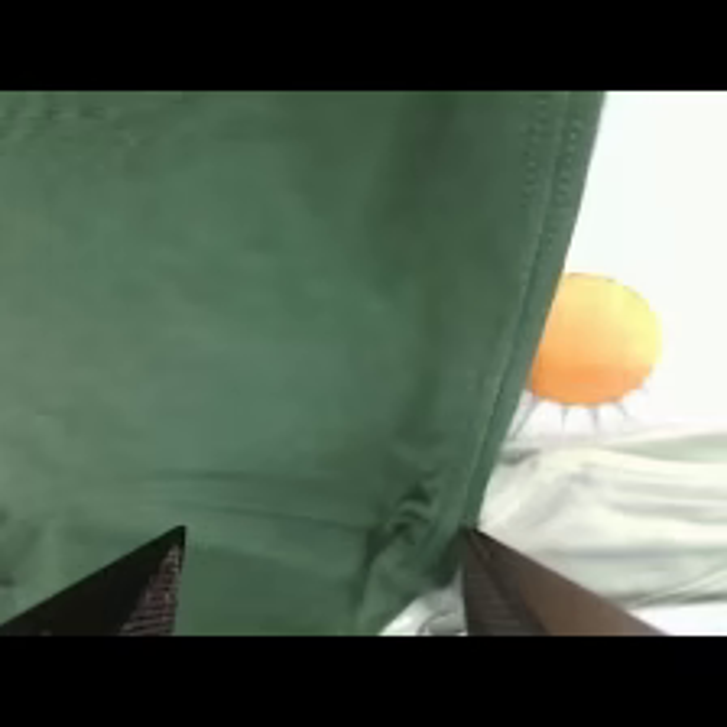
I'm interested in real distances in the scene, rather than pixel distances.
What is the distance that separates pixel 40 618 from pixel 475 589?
0.100 m

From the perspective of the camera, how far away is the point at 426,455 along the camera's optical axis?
0.759 ft

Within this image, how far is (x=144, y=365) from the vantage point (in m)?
0.240

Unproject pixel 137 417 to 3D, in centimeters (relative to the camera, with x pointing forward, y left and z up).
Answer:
(25.2, 6.0, -0.4)

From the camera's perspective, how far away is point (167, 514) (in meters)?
0.268

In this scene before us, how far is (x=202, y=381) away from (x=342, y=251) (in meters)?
0.065

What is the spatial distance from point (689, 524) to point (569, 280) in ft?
0.305

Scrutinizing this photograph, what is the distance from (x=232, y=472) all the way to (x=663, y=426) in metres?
0.133

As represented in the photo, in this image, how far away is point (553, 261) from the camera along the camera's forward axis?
18.5cm

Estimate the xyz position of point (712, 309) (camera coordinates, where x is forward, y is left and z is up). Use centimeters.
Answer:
(18.3, -9.7, 2.3)

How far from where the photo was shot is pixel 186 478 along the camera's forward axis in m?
0.259

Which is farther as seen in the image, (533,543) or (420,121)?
(533,543)

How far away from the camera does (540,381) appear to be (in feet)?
0.693

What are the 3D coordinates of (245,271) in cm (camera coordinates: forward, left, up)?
(21.1, 2.0, 3.8)

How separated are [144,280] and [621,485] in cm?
15.6

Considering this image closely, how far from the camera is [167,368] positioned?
0.781ft

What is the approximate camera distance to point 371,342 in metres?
0.216

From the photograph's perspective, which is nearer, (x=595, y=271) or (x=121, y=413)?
(x=595, y=271)

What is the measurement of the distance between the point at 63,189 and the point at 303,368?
0.086 metres

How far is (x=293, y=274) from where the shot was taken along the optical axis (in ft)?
0.682
